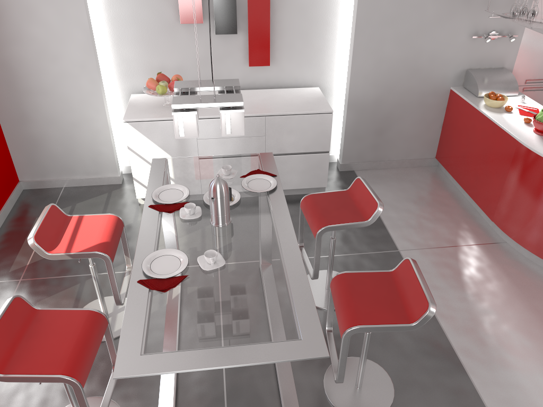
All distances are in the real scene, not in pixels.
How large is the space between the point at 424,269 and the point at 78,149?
3.34 metres

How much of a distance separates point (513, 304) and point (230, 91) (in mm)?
2603

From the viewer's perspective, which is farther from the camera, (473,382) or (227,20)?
(227,20)

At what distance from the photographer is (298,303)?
201 centimetres

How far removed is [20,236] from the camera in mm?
4025

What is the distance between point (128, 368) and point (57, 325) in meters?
0.71

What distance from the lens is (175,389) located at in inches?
108

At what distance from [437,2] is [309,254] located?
2.52 meters

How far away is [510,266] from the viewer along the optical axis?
3.73 metres

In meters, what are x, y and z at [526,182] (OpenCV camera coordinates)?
(1.97, -0.16, 3.64)

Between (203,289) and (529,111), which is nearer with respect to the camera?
(203,289)

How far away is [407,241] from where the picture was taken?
400cm

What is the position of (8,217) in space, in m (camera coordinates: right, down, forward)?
(-2.38, 0.12, 4.27)

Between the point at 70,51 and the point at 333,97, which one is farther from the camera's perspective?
the point at 333,97

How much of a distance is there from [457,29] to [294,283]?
11.2 feet

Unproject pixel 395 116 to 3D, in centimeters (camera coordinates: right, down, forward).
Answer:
(125, -88, 476)

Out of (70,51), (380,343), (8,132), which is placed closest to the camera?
(380,343)

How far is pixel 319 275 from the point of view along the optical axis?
11.9 feet

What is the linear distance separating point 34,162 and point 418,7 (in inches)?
152

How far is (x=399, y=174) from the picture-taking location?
4970mm

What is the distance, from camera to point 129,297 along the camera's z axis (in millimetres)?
2031

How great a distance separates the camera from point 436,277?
3621 millimetres

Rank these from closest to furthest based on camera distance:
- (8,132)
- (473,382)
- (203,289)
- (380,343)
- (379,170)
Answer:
(203,289) → (473,382) → (380,343) → (8,132) → (379,170)
